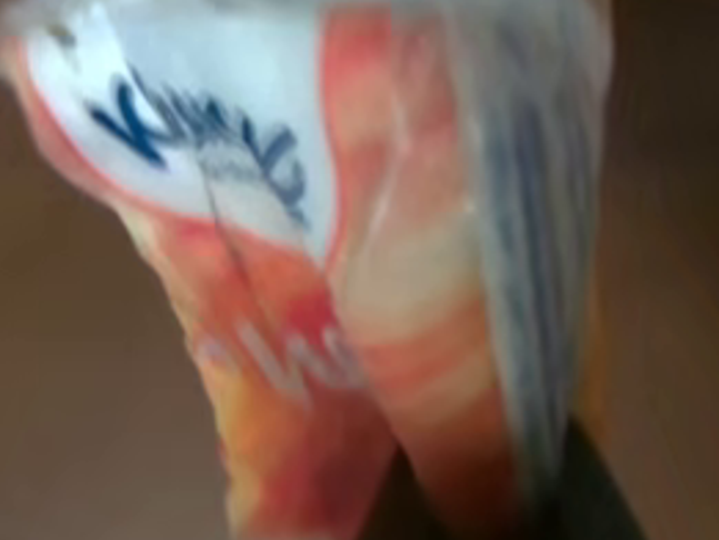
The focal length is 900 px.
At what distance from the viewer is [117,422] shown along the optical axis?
342mm

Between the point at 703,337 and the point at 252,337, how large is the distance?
277mm

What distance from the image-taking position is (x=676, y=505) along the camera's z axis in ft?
1.067

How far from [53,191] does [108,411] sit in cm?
8.7

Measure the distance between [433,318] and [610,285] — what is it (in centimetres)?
27.5

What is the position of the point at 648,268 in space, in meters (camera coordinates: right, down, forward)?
(0.113, 0.000, 0.340)

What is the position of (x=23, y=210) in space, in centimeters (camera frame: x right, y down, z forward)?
(-12.6, -2.4, 35.7)

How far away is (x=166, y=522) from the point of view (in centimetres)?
33.5

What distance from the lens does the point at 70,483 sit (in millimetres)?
340

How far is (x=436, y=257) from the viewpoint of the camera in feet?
0.256

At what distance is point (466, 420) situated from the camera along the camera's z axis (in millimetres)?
82

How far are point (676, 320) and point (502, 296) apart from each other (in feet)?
0.919

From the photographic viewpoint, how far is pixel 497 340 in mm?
80

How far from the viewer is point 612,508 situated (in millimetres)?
73

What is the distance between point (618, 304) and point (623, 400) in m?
0.036

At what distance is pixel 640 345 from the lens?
0.335 meters

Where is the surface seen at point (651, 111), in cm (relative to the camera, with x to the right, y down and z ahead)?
(12.0, -6.4, 35.0)
